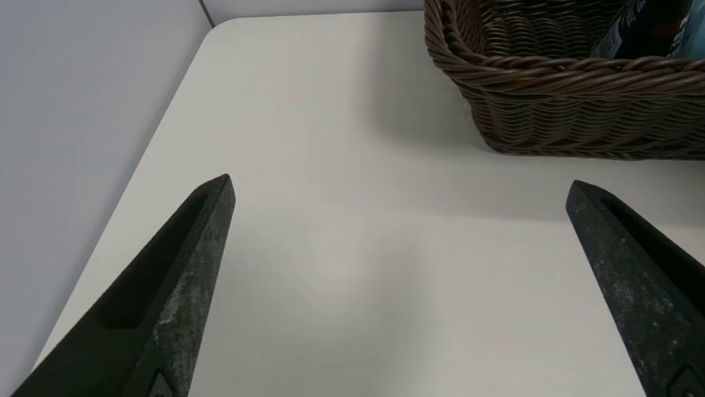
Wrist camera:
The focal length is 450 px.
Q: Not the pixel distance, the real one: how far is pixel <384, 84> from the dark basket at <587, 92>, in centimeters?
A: 18 centimeters
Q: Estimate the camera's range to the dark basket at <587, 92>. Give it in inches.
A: 8 inches
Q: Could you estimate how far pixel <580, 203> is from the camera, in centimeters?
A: 12 centimeters
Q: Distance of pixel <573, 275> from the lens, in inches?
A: 10 inches
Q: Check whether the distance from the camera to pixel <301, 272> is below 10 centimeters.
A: no
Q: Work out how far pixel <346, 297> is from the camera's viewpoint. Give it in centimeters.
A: 26 centimeters
